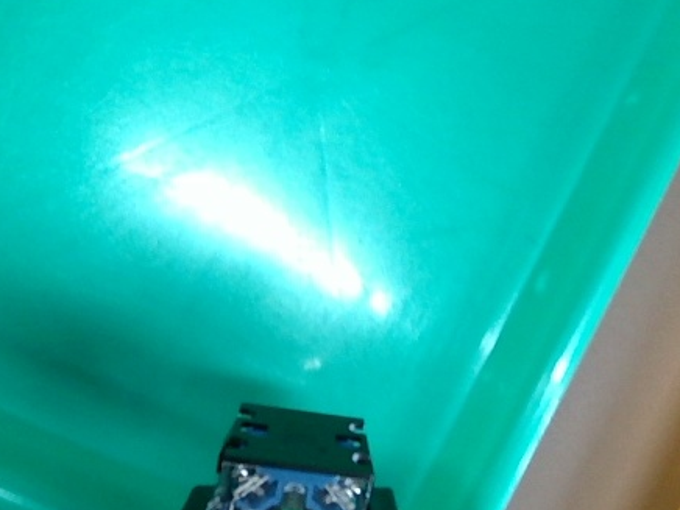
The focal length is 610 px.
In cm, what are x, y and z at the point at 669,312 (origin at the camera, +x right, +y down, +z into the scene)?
(13.4, 2.4, 24.4)

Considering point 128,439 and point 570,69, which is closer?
point 128,439

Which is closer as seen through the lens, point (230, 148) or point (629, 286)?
point (230, 148)

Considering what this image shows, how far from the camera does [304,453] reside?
0.442ft

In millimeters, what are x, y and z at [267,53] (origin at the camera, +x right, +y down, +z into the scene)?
(-25, -68, 210)

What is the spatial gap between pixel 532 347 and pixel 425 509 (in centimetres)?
7.1

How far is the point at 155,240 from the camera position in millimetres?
200

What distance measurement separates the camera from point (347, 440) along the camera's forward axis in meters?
0.15

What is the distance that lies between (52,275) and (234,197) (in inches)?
2.52

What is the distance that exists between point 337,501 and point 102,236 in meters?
0.12

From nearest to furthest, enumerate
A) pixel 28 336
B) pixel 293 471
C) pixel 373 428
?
pixel 293 471, pixel 28 336, pixel 373 428

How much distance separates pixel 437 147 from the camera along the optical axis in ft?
0.73

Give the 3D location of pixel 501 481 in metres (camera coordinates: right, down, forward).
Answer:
(0.056, 0.079, 0.203)

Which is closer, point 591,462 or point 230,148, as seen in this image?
point 230,148

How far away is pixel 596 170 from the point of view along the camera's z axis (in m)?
0.23

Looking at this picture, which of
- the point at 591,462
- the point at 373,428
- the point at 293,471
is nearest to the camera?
the point at 293,471

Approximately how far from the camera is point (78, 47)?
0.646 feet

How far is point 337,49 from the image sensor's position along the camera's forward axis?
0.705ft

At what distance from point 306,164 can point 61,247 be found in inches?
3.35

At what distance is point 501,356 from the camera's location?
0.22 meters

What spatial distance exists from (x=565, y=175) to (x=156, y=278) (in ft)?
0.51

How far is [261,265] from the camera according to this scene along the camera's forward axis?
208 mm

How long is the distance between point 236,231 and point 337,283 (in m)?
0.04
